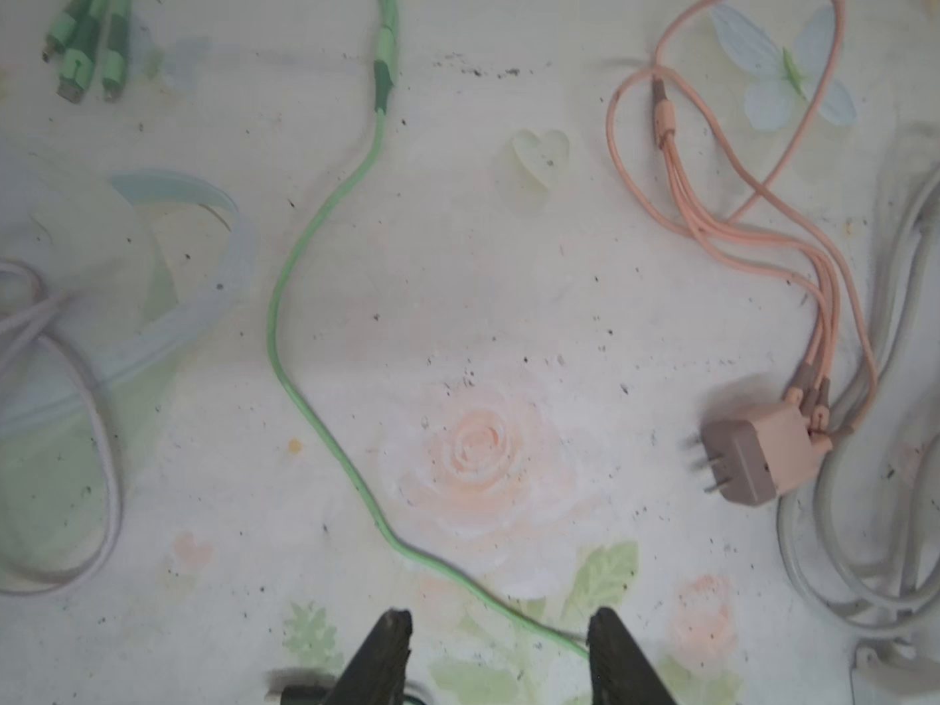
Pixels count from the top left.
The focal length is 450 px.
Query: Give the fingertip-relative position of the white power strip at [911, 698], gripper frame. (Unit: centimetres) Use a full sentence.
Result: For the jaws to reach the white power strip at [911, 698], they need to travel 21.8 centimetres to the right, 15.6 centimetres down and 7.6 centimetres forward.
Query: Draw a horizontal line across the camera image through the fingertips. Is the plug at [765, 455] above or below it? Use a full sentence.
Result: The plug at [765, 455] appears above the fingertips in the camera image.
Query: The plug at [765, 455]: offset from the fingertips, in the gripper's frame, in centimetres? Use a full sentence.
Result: The fingertips will meet the plug at [765, 455] after a gripper-frame move of 14.1 centimetres to the right, 4.8 centimetres down and 12.9 centimetres forward.
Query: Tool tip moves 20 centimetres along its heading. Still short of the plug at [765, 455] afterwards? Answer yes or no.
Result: no
